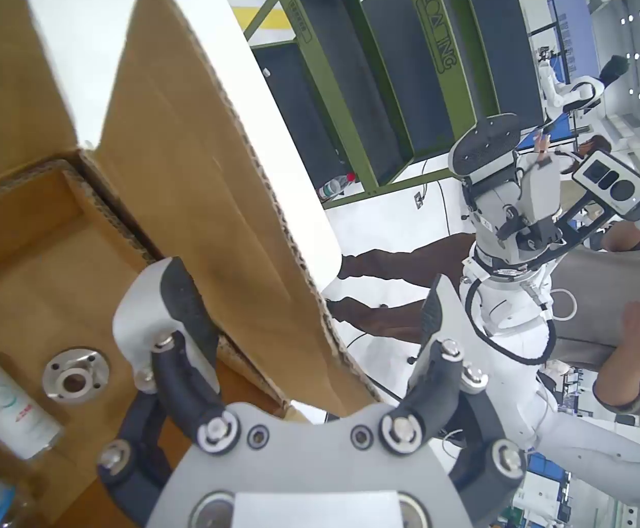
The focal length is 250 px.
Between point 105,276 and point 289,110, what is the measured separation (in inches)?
37.76

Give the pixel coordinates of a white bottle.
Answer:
[20,417]

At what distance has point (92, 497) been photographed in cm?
20.3

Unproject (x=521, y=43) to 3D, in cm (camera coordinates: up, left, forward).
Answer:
(70.8, -64.9, 71.5)

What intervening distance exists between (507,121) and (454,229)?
8.270ft

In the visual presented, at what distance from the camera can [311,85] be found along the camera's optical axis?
1055 mm

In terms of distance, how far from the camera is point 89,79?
0.229 m

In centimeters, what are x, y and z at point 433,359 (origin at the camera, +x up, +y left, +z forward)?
(-3.0, -3.6, 7.7)

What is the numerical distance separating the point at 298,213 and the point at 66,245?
30.7 cm

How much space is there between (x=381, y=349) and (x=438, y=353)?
5.533ft

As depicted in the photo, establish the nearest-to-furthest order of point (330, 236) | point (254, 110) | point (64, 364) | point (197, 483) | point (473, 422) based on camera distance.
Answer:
1. point (197, 483)
2. point (473, 422)
3. point (64, 364)
4. point (254, 110)
5. point (330, 236)

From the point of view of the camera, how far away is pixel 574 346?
1.821 feet

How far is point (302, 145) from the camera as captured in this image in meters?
1.003

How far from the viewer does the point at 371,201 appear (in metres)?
1.579

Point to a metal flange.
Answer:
(72, 382)

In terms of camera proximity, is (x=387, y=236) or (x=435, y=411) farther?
(x=387, y=236)

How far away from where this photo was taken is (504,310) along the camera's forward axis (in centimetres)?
30.3

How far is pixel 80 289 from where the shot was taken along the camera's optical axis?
225mm
